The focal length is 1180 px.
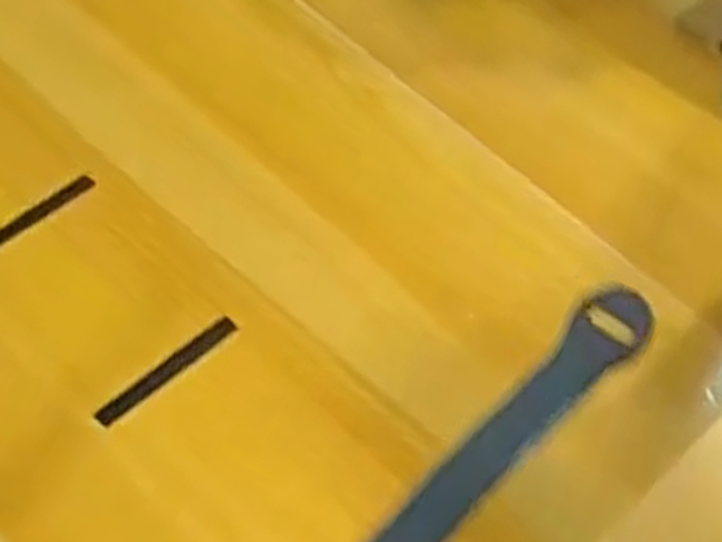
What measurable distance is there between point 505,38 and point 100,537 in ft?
1.132

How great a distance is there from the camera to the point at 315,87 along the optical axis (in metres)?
0.641

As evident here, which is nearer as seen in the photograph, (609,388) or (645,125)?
(609,388)

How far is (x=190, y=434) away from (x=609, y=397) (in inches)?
7.74

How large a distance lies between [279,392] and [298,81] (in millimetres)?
171

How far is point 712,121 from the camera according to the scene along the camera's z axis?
648mm

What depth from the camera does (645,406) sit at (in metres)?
0.536

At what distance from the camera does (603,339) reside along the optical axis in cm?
35.2

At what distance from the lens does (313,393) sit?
22.74 inches

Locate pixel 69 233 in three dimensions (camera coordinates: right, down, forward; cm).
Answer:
(-14.2, -1.8, 61.8)

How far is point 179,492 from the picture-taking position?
57.1cm

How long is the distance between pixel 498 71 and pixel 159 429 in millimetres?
272

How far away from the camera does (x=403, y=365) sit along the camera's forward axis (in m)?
0.589

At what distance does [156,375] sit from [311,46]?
0.661ft

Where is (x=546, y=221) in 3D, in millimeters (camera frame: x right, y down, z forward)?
(94, -25, 599)

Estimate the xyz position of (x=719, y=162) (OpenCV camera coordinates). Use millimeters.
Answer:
(197, -60, 637)

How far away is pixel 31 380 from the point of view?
60.9 cm

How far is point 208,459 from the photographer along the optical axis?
57.0cm

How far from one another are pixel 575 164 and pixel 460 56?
3.54 inches
